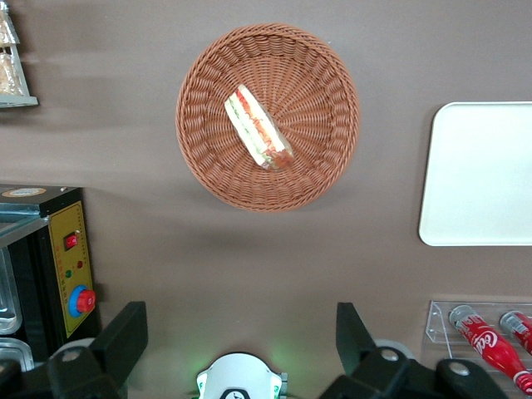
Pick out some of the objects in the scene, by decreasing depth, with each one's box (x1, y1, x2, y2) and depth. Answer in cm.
- white rectangular tray: [419, 102, 532, 246]; 59.2 cm
- red soda bottle: [449, 305, 532, 396]; 58.5 cm
- round wicker basket: [176, 24, 359, 212]; 53.2 cm
- black and yellow oven: [0, 185, 101, 367]; 52.8 cm
- wrapped sandwich: [224, 85, 293, 170]; 45.5 cm

